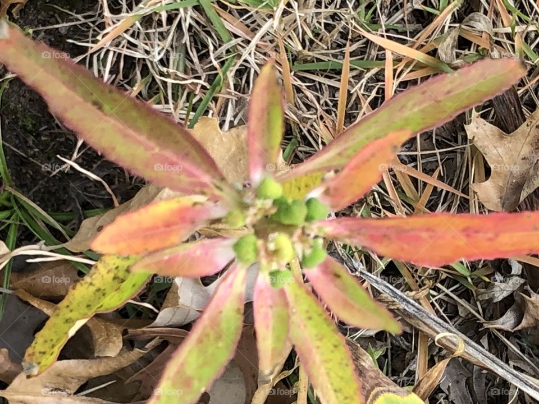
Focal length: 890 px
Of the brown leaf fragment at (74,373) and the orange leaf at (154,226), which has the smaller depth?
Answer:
the orange leaf
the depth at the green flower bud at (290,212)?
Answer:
approximately 14 cm
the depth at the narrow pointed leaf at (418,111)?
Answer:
approximately 16 cm
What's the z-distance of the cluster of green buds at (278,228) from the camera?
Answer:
approximately 15 cm
